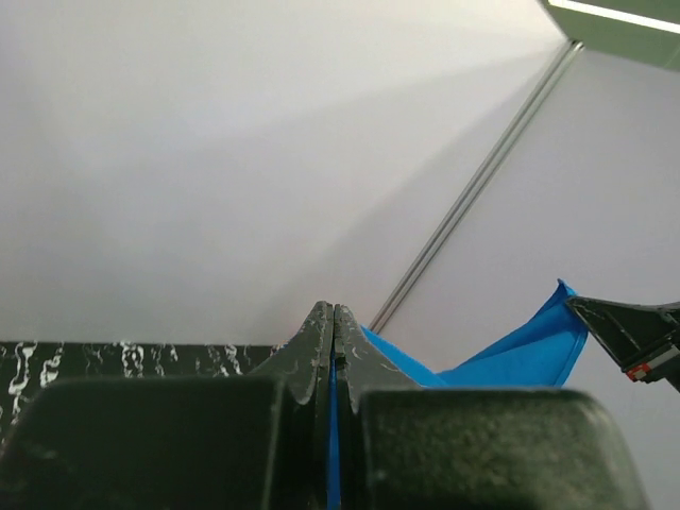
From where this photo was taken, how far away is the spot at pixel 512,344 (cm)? Close to 44.7 centimeters.
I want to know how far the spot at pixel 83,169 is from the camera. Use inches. Somewhere near 22.4 inches.
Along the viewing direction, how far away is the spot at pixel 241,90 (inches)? It's about 24.0 inches away.
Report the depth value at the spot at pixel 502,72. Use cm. It's 85.0 centimeters away.
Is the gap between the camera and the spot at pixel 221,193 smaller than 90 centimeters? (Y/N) Y
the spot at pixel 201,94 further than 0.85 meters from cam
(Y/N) N
